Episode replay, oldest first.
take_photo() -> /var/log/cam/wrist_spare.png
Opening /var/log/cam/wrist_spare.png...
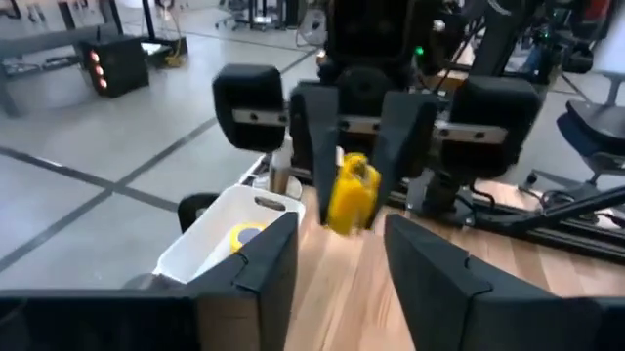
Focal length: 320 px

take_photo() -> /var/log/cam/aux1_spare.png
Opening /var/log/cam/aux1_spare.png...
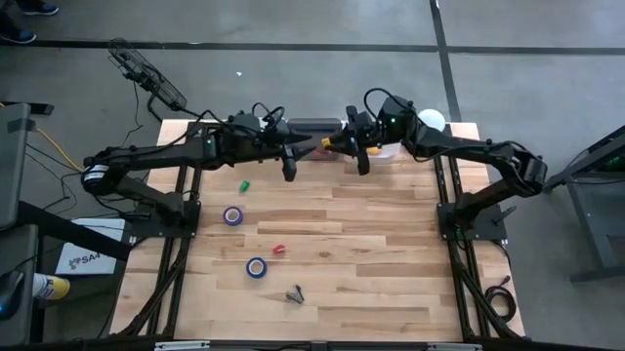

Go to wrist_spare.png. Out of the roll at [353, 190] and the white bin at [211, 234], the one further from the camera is the white bin.
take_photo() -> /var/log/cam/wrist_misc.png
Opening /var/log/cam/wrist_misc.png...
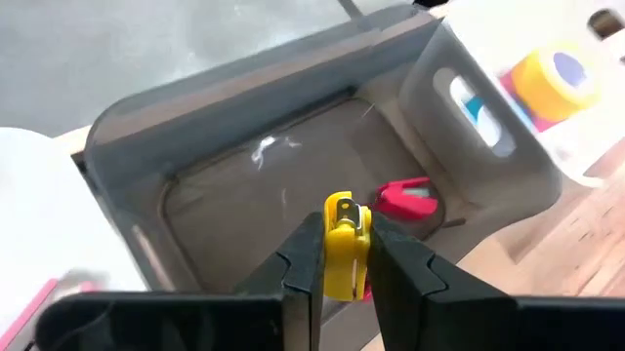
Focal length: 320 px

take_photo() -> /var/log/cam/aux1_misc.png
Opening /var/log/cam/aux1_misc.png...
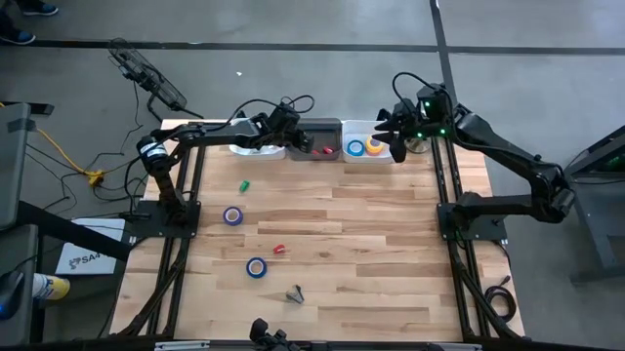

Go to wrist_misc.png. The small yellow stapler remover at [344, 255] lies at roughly 10 cm from the camera.
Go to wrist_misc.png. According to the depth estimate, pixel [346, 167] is 23 cm from the camera.
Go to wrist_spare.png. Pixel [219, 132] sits 280 cm from the camera.
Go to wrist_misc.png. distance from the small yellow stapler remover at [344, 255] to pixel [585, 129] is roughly 30 cm
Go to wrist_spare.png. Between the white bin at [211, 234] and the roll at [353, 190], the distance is 41 cm.
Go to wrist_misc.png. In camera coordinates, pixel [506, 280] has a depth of 24 cm.
